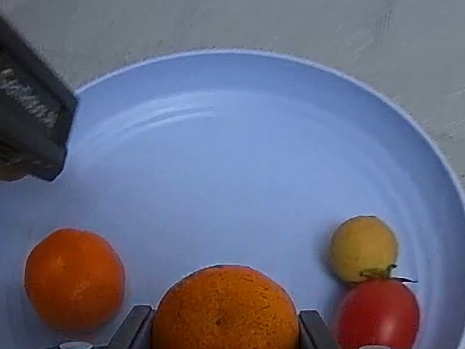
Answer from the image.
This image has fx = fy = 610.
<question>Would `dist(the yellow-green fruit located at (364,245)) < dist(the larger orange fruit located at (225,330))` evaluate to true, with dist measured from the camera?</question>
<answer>No.</answer>
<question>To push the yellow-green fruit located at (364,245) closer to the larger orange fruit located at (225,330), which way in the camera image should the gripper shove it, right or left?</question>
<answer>Left.</answer>
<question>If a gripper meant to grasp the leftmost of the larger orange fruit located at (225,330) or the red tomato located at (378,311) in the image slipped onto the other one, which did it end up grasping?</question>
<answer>The red tomato.</answer>
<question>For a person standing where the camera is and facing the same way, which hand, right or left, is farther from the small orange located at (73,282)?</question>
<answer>Right.</answer>
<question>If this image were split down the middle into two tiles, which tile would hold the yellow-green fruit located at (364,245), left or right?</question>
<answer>Right.</answer>
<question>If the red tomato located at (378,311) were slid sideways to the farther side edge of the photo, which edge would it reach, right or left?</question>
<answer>Left.</answer>
